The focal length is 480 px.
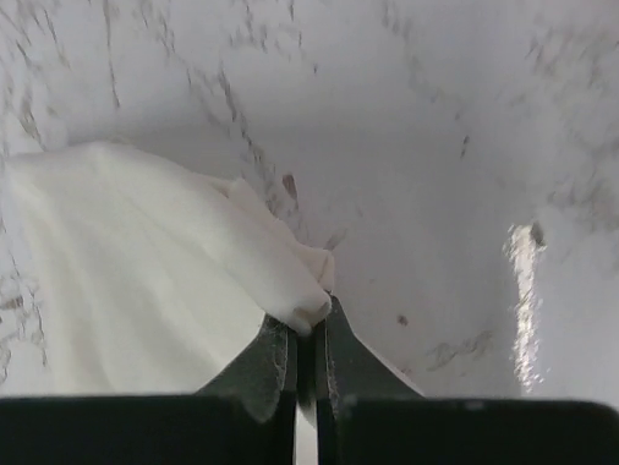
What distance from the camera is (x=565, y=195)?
8.64 inches

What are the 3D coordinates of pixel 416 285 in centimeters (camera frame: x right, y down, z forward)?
(5.6, 2.8, 25.0)

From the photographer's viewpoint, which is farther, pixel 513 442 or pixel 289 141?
pixel 289 141

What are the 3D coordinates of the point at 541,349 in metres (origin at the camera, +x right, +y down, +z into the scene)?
(0.116, 0.058, 0.234)

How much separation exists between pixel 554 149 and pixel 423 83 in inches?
2.68

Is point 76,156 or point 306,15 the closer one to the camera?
point 306,15

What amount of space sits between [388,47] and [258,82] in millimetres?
71

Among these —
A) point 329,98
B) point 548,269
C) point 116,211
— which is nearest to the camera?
point 548,269

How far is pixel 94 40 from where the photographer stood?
28.9 cm

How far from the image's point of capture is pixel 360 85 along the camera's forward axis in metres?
0.242

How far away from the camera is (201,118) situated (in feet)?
0.899

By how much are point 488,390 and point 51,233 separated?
275 mm

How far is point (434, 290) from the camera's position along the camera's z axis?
9.73 inches

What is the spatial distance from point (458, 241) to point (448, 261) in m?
0.011

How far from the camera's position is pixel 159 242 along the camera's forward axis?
27.1 cm

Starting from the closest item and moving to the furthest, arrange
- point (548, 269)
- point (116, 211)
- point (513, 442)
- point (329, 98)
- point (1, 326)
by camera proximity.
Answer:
point (513, 442) < point (548, 269) < point (329, 98) < point (116, 211) < point (1, 326)

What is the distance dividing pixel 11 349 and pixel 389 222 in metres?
0.304

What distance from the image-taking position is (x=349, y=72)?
0.797 ft

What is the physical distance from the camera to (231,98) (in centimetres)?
26.6

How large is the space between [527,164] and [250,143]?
0.471ft

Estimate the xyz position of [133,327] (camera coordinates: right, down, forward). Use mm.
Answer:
(-110, 59, 298)

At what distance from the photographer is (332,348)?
99 mm
